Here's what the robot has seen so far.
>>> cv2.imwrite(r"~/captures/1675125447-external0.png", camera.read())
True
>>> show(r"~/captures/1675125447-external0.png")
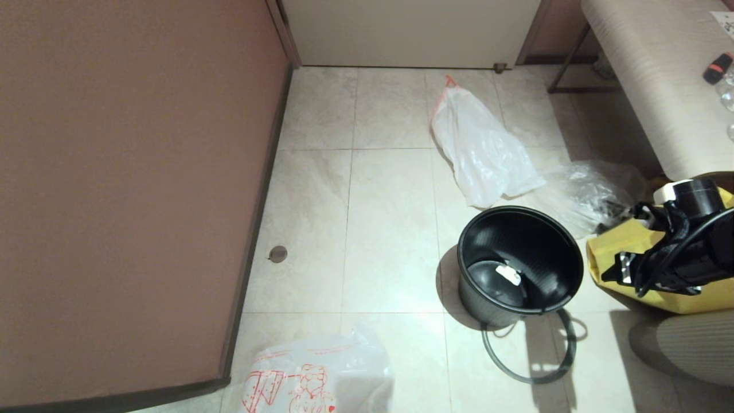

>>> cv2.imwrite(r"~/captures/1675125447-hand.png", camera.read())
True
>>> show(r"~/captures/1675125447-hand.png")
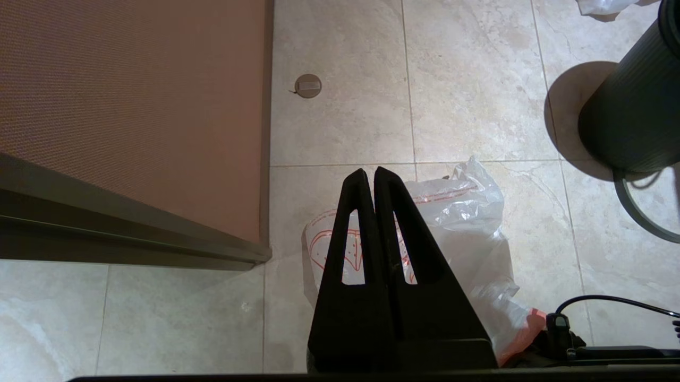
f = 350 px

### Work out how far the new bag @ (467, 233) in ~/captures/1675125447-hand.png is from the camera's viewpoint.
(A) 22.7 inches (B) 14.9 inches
A

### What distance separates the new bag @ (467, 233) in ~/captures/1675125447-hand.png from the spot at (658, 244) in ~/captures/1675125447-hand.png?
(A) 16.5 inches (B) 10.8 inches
A

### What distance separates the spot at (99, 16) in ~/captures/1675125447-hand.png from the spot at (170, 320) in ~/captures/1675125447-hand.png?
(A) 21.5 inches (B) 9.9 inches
A

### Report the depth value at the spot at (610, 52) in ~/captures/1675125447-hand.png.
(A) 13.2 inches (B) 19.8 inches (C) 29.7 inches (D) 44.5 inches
C

